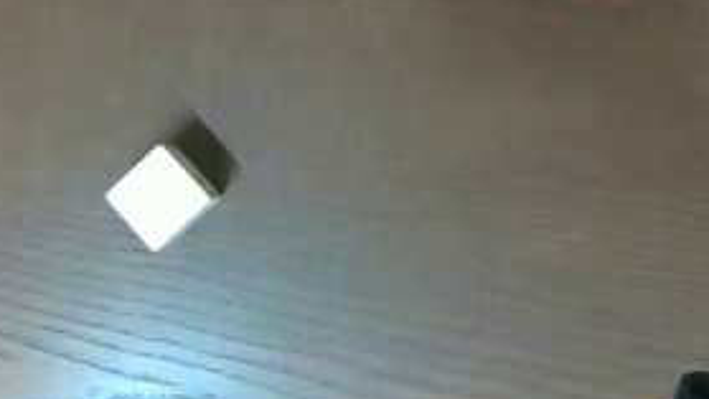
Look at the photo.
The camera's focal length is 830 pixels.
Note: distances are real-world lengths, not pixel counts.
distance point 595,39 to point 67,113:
22.3 cm
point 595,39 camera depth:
34.2 cm
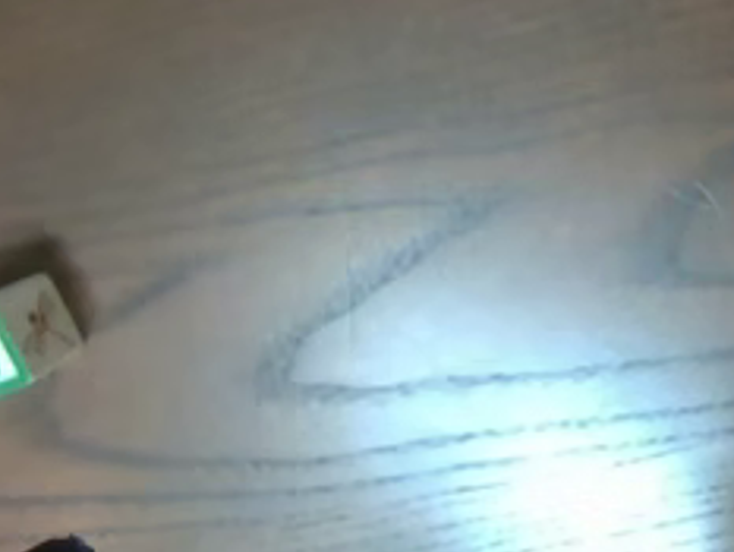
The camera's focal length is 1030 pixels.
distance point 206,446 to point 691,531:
17.4 cm
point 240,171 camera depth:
34.8 cm
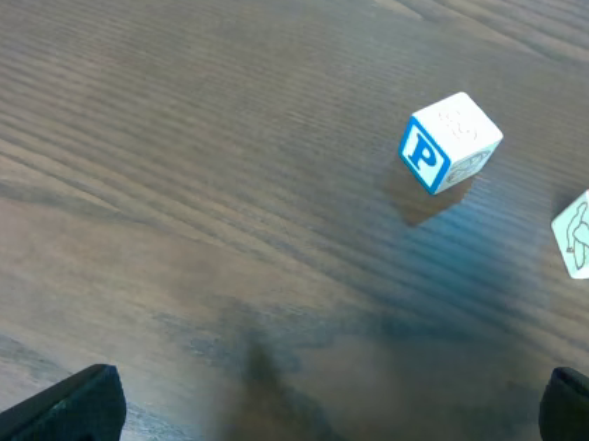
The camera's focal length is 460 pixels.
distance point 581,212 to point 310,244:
11.6 cm
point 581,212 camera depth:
18.4 cm
